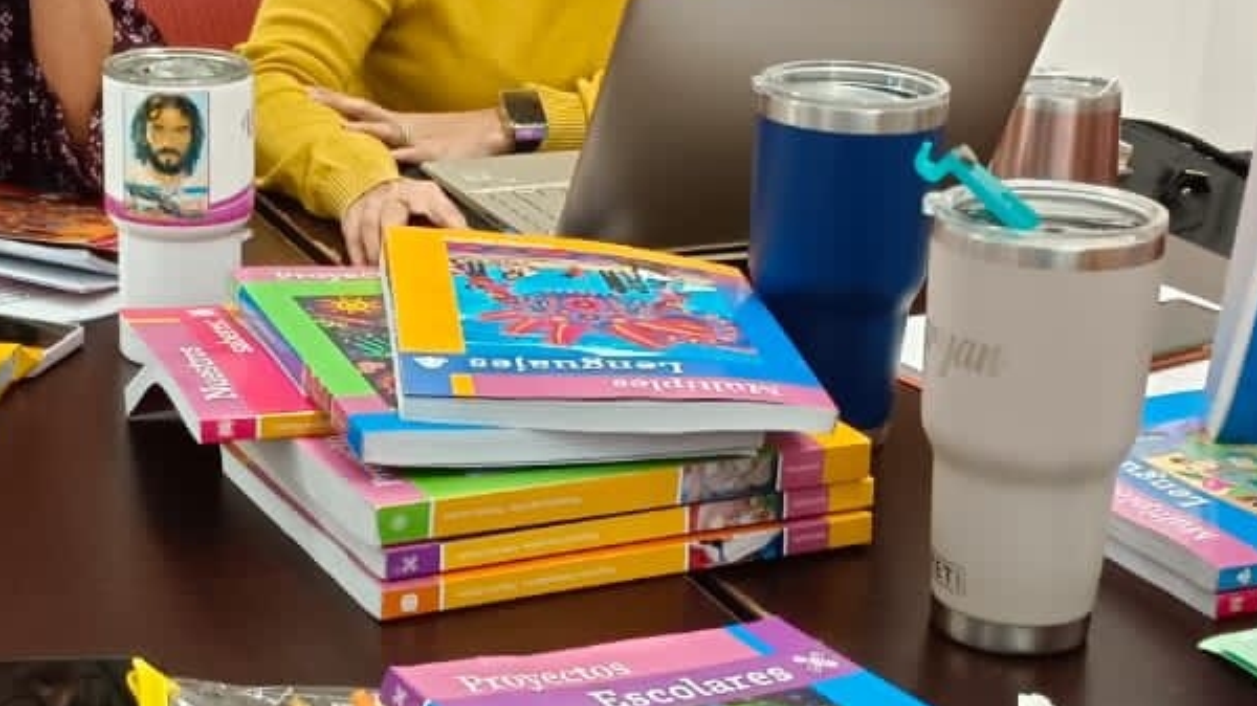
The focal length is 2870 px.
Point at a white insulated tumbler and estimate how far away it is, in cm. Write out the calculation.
Location: (1031, 405)
Edges: (1002, 654), (1059, 185)
Apparent size = √((1059 - 1002)² + (654 - 185)²) = 472 px
Real size ≈ 17.8 cm
Distance = focal length · real size / apparent size = 2870 · 17.8 / 472 = 108.2 cm
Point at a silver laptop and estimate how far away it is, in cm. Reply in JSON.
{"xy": [711, 93], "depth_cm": 139.5}
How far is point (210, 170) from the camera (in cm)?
135.7
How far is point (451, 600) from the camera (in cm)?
114.8
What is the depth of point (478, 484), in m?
1.148
